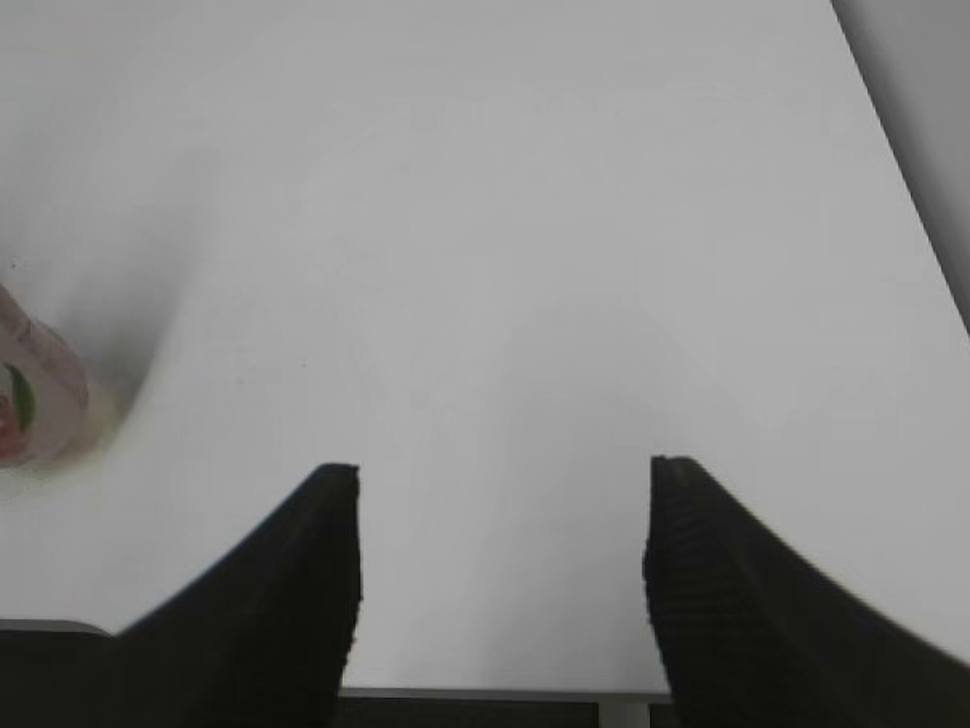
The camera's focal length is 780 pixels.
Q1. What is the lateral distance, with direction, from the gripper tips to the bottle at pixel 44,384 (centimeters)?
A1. 18.3 centimeters to the left, approximately.

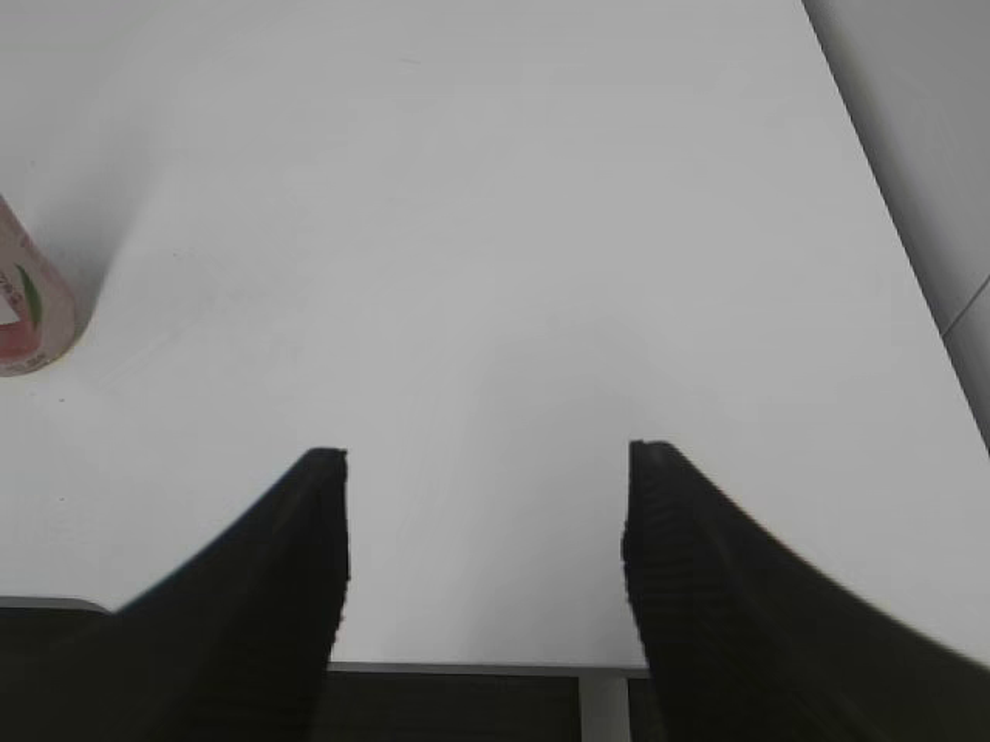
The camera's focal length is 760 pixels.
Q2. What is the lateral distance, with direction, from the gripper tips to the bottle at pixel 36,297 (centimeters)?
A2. 22.4 centimeters to the left, approximately.

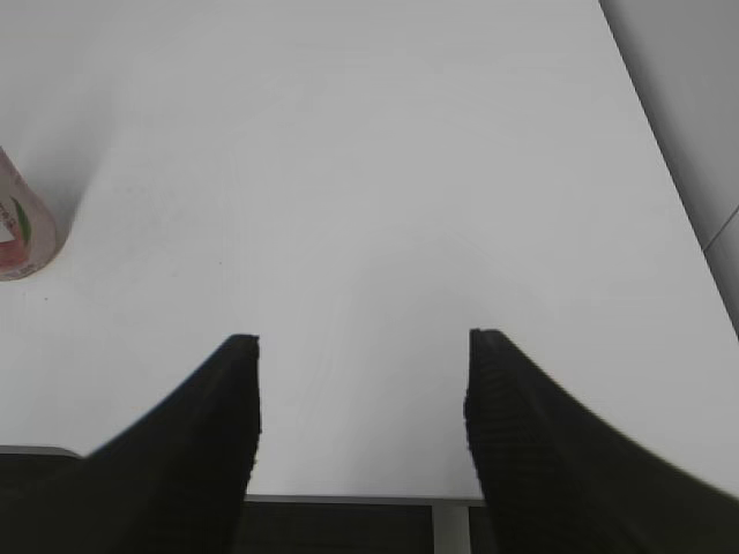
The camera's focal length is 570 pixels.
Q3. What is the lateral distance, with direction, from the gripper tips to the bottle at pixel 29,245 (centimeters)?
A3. 22.8 centimeters to the left, approximately.

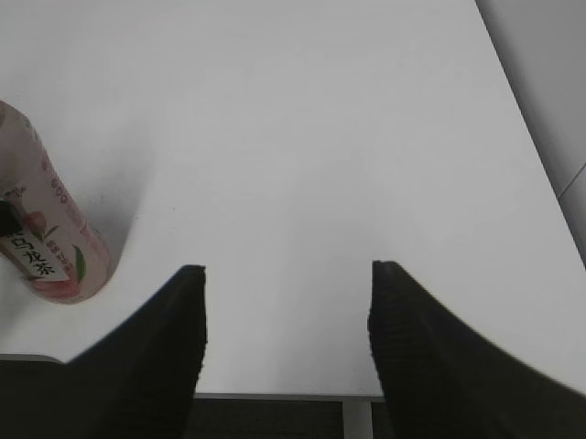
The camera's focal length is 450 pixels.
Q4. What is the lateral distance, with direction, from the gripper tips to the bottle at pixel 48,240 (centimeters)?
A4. 15.9 centimeters to the left, approximately.

